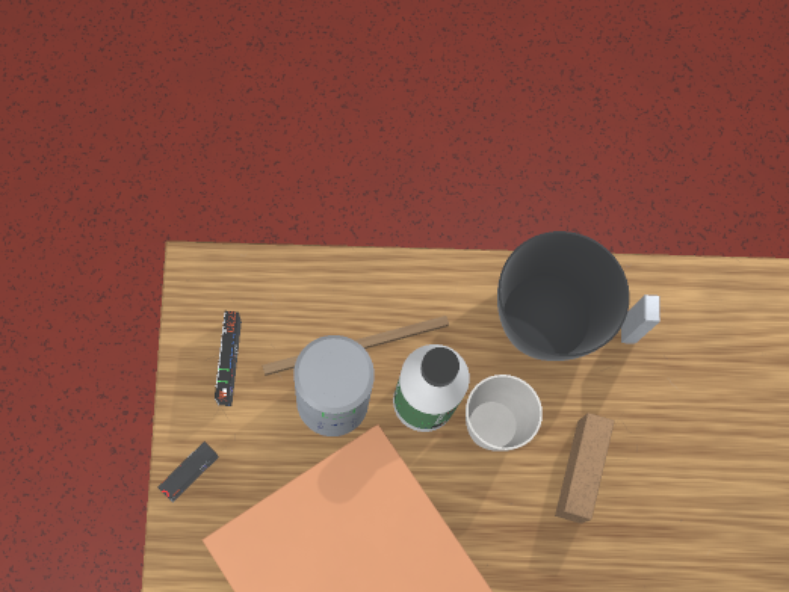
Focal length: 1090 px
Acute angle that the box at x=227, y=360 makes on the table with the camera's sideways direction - 86 deg
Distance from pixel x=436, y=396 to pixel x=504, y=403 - 13 cm
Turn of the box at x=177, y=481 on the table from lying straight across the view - 47 deg
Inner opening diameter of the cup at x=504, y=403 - 6 cm
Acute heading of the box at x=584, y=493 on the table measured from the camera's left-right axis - 74 deg
